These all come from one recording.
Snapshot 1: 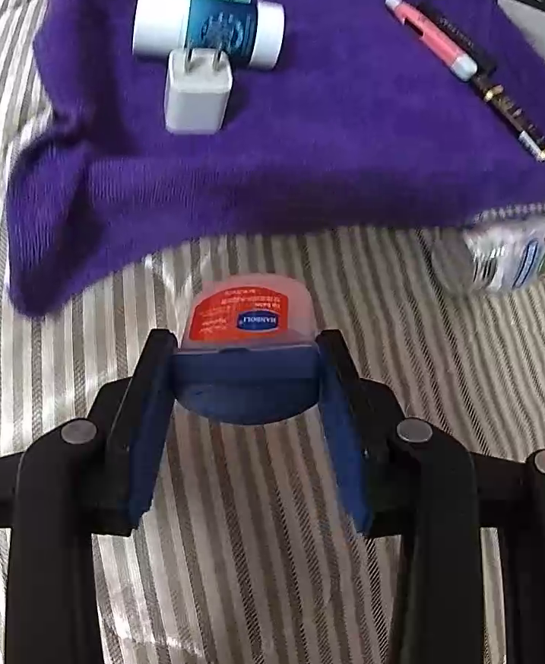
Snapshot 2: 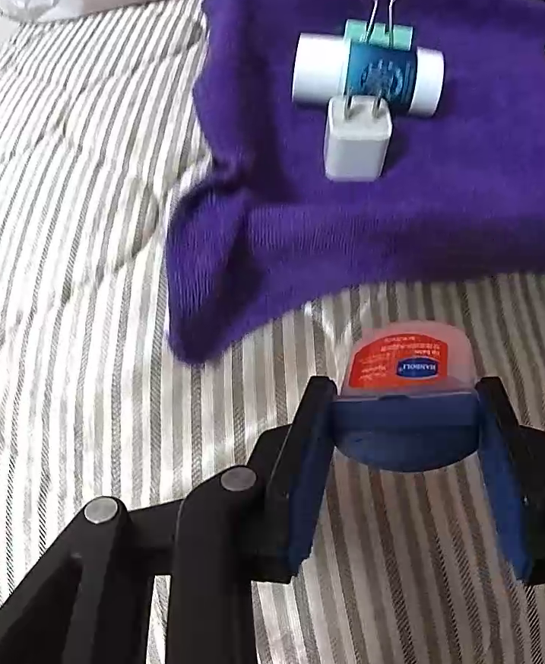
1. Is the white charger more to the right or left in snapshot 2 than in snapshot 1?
Right.
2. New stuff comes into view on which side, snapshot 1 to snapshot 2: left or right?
Left.
